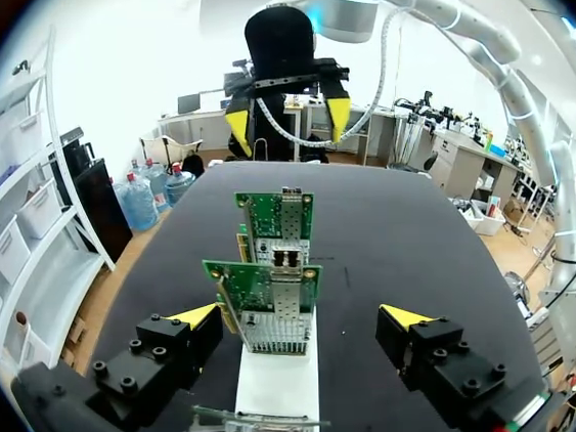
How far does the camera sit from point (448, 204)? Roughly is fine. 46cm
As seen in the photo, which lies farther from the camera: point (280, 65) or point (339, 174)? point (339, 174)
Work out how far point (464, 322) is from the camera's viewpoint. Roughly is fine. 20cm
